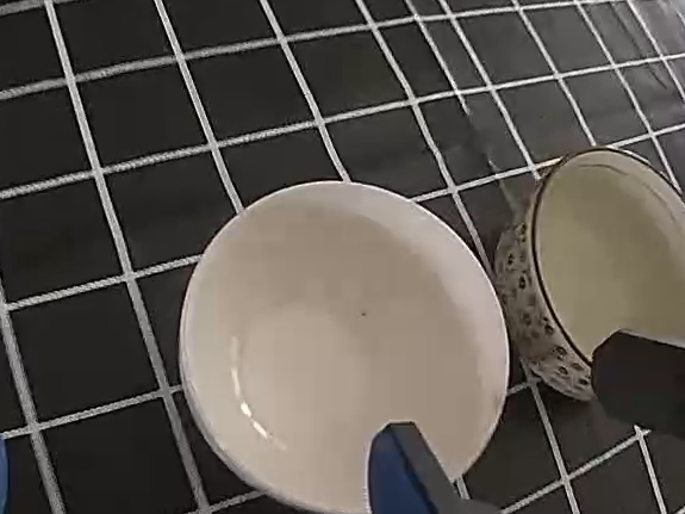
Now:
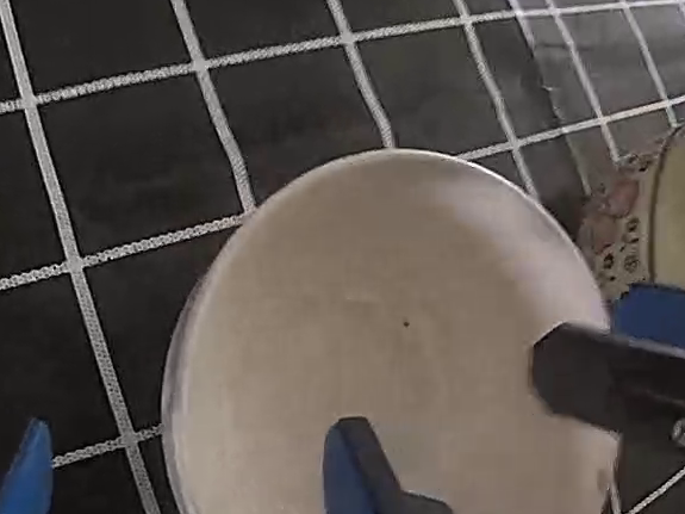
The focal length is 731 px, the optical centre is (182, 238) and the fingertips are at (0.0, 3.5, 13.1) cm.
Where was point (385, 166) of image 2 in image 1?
[319, 195]
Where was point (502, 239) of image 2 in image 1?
[417, 247]
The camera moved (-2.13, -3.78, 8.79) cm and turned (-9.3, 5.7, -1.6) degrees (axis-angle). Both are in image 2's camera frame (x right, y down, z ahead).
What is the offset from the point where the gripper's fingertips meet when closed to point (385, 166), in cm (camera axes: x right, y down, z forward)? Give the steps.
Match in image 1: (319, 195)
Lens distortion: small
Corrected for the turn = (319, 195) rotated by (9.3, -5.7, 1.6) degrees = (250, 78)
Shift in x = 250 - 385 = -135 px
Pixels from centre = 250 - 182 = 68 px
Depth = (focal length * move right - pixels from centre * move ahead) / shift = (731 * (-2.13) - 68 * 8.79) / (-135) = (-1557.03 - 597.72) / (-135) = -2154.75 / (-135) = 16.0 cm
Right of the camera ≈ 4.6 cm
Down from the camera ≈ -1.6 cm
From the fingertips = (right, down, depth) - fingertips = (4.6, -1.6, 16.0) - (0.0, 3.5, 13.1) = (4.6, -5.1, 2.9) cm
If I closed now, would that point be between the fingertips? no
